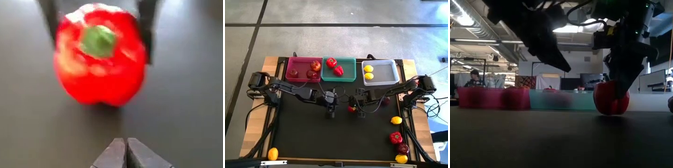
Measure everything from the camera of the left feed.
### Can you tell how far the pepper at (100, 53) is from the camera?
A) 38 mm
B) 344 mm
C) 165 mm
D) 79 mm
C

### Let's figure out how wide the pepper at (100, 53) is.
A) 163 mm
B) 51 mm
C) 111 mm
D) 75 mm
D

